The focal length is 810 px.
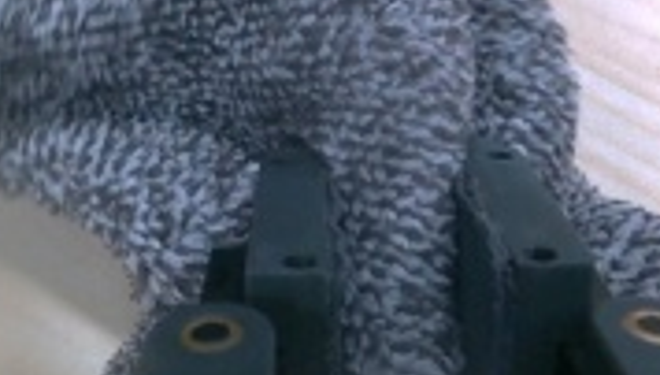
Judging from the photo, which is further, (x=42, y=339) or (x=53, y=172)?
(x=42, y=339)

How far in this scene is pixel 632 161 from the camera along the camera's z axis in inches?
5.76

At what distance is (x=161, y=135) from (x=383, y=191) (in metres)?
0.027

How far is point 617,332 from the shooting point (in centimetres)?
6.7

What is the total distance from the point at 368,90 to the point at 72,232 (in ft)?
0.215

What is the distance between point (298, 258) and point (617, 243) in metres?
0.042

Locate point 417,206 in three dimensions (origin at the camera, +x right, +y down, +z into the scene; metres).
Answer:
(0.009, 0.002, 0.088)

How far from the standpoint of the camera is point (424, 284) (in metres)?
0.086

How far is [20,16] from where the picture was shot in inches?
3.54

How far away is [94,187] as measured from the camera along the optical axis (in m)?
0.092

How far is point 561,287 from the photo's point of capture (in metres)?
0.072

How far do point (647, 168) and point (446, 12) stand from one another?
7.0 centimetres

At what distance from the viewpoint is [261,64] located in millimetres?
92

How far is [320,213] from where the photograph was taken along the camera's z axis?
0.265ft

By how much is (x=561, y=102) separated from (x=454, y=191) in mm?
23

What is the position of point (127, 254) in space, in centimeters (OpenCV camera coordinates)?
(-2.3, 0.7, 9.0)

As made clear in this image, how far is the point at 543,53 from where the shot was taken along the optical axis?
104 millimetres

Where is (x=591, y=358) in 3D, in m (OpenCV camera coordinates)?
(0.022, 0.014, 0.068)

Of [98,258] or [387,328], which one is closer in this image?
[387,328]

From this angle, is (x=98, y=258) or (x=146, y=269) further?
(x=98, y=258)

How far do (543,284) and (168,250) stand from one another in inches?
1.57
